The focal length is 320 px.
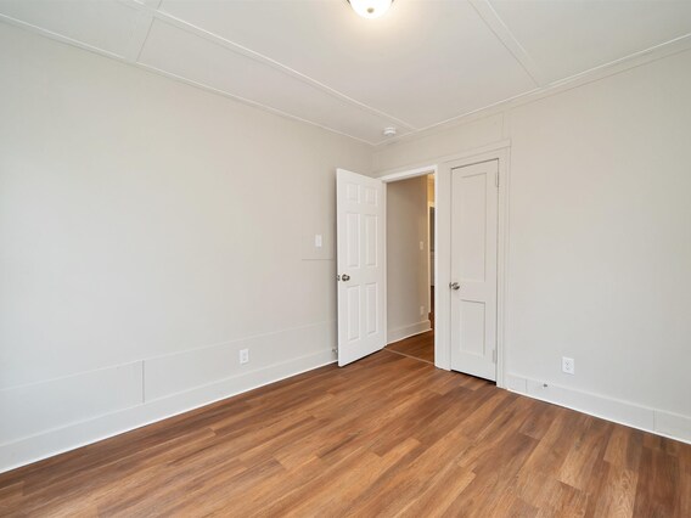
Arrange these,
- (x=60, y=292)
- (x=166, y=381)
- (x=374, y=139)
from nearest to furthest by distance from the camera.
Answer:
1. (x=60, y=292)
2. (x=166, y=381)
3. (x=374, y=139)

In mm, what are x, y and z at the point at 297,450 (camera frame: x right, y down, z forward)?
(-301, 1223, 2042)

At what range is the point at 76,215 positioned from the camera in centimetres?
216

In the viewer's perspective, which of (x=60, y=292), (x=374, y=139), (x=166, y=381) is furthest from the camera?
(x=374, y=139)

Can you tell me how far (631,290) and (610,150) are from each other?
3.38 feet

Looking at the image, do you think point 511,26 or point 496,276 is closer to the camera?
point 511,26

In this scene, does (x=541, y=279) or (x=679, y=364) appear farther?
(x=541, y=279)

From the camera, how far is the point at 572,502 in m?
1.53

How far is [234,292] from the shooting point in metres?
2.87

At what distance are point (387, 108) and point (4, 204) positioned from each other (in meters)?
2.81

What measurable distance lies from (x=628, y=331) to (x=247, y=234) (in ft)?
10.2

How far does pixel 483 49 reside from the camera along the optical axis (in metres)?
2.05

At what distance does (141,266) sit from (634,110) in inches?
146

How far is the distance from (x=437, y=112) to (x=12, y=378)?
12.1ft

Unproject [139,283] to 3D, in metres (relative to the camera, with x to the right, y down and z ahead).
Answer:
(-1.50, 0.18, 2.40)

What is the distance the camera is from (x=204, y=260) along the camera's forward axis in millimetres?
2700

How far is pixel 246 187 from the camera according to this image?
2.94 metres

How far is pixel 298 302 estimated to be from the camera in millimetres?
3324

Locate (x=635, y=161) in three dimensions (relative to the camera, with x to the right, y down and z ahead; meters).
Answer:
(2.04, -0.69, 2.14)

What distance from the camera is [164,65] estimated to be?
2.34 metres

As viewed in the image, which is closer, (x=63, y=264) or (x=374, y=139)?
(x=63, y=264)

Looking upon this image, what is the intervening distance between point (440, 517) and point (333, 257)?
8.38 ft

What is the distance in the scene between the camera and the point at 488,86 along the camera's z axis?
2510 mm
